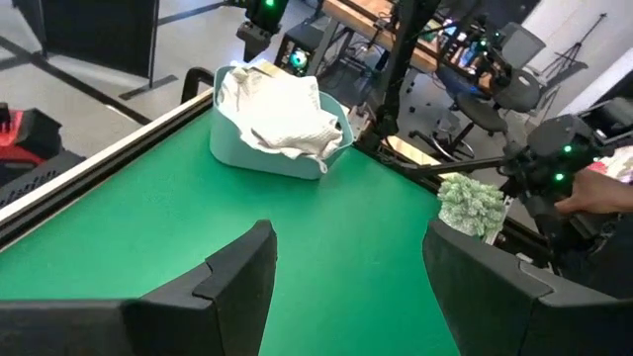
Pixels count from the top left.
Question: What distance separates the point at [315, 94] from the camera? Answer in cm.
Answer: 69 centimetres

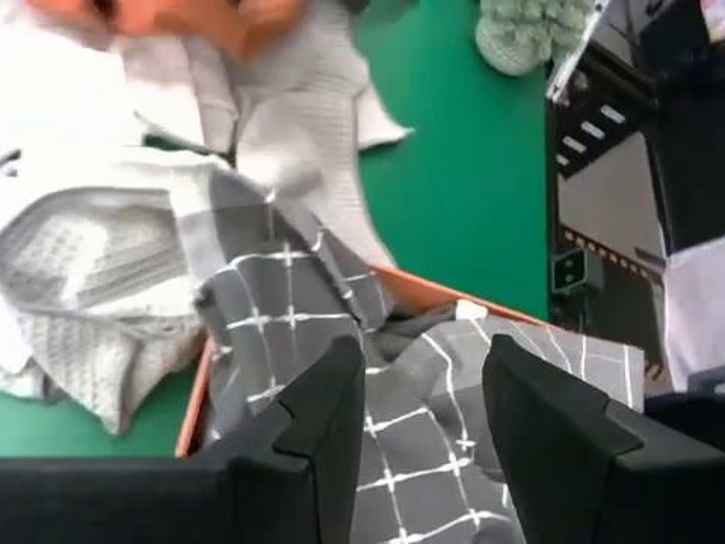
Question: What distance separates the point at [6, 77] from the camera? Answer in cm.
Answer: 33 centimetres

